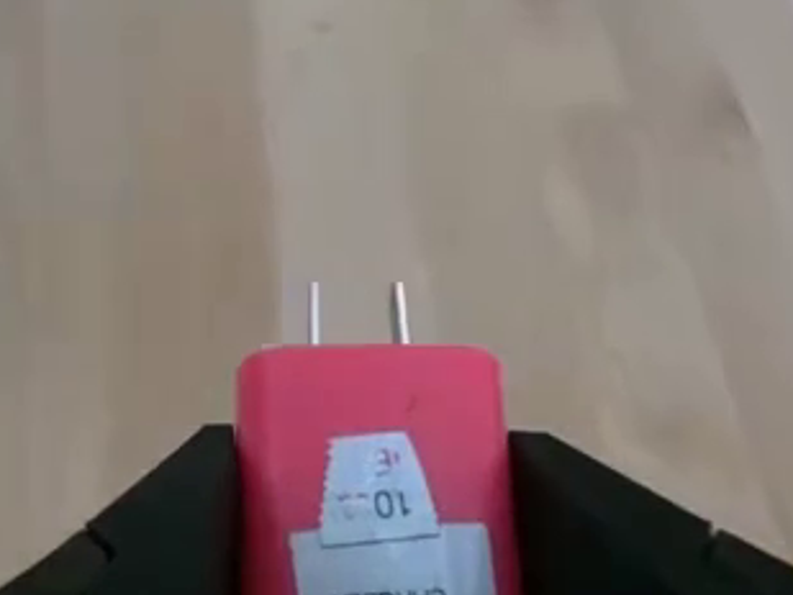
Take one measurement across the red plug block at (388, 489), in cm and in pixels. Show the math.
True span ≈ 2.9 cm
Opposite edges: (241, 494), (510, 486)
Apparent span = sqrt((510 - 241)^2 + (494 - 486)^2) = 269 px
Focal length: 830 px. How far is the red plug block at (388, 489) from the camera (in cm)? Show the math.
Distance from the camera = focal length * true span / apparent span = 830 * 2.9 / 269 = 8.9 cm
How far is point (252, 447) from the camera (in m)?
0.092
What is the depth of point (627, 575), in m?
0.069
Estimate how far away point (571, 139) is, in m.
0.302
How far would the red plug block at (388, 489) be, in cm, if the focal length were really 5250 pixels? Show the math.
Distance from the camera = focal length * true span / apparent span = 5250 * 2.9 / 269 = 56.6 cm
